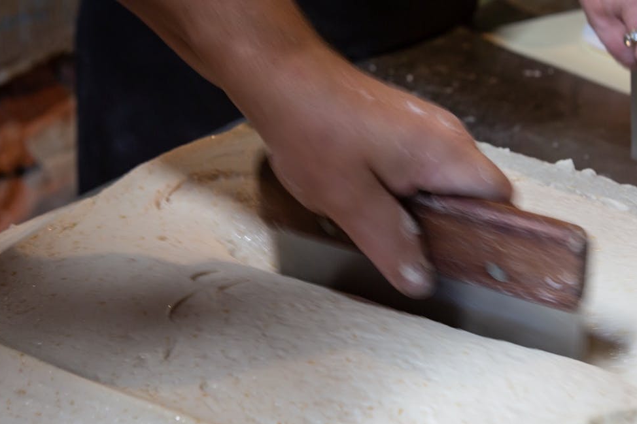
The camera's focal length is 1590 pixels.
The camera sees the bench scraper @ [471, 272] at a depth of seventy-two centimetres.
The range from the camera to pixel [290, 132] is seventy centimetres.
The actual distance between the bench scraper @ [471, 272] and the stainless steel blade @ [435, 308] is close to four centimetres.
